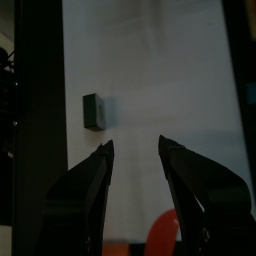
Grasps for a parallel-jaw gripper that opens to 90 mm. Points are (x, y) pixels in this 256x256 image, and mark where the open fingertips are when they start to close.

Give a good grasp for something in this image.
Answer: [[96, 85], [97, 147]]

